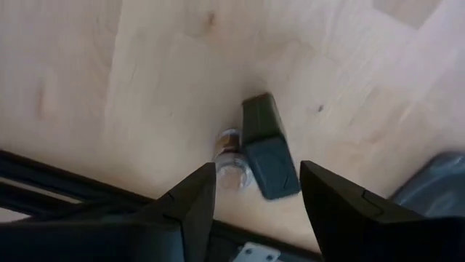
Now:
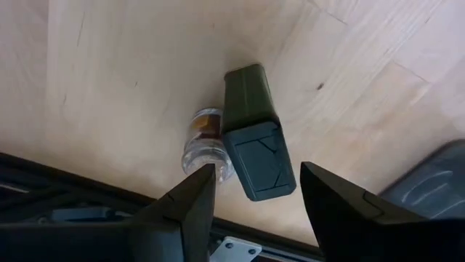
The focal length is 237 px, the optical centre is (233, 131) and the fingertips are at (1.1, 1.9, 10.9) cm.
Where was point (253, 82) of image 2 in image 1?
[264, 107]
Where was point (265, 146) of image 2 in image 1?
[275, 156]
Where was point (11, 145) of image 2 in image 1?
[72, 163]
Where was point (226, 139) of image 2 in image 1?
[245, 152]
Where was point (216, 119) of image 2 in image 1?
[236, 138]
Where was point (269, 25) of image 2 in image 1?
[277, 64]
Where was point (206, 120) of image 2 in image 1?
[228, 139]
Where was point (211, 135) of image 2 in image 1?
[233, 150]
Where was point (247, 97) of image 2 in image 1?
[260, 119]
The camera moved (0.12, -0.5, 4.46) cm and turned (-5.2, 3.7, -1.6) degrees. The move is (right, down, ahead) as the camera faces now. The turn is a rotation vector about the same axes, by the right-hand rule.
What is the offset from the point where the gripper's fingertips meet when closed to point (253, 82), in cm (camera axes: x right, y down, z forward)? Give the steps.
Match in image 1: (264, 107)
Lens distortion: small
Corrected for the turn = (264, 107) rotated by (5.2, -3.7, 1.6) degrees = (250, 86)
Disparity in y = 86 - 82 = 4 px, too small to triangulate
Estimated depth ≈ 15.0 cm
Right of the camera = (x - centre x) · depth / focal length = (253 - 233) · 15.0 / 237 = 1.3 cm
Down from the camera = (y - centre y) · depth / focal length = (82 - 131) · 15.0 / 237 = -3.1 cm
Offset = (right, down, depth) - fingertips = (1.3, -3.1, 15.0) - (1.1, 1.9, 10.9) = (0.2, -5.0, 4.1) cm
Would closing now pinch that exact spot? no
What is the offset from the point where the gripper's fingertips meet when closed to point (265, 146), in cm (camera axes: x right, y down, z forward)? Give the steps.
Match in image 1: (275, 156)
Lens distortion: small, but the parallax is too slight for a reliable depth
Estimated depth ≈ 11.9 cm
Right of the camera = (x - centre x) · depth / focal length = (265 - 233) · 11.9 / 237 = 1.6 cm
Down from the camera = (y - centre y) · depth / focal length = (146 - 131) · 11.9 / 237 = 0.8 cm
Offset = (right, down, depth) - fingertips = (1.6, 0.8, 11.9) - (1.1, 1.9, 10.9) = (0.5, -1.1, 1.0) cm
Would closing now pinch that exact spot? maybe
